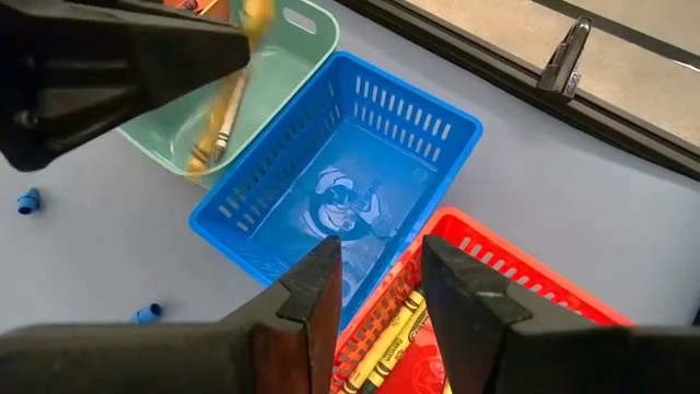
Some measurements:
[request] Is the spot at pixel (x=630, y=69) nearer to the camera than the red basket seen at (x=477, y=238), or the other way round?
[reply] the red basket seen at (x=477, y=238)
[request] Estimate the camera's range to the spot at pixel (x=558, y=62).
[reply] 0.272 metres
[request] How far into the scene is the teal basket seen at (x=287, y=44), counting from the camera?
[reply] 0.304 metres
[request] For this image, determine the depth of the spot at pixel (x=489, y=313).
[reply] 0.064 metres
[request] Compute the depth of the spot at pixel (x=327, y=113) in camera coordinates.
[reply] 0.262 metres
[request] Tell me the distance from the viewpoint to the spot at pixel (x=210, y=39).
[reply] 0.120 metres
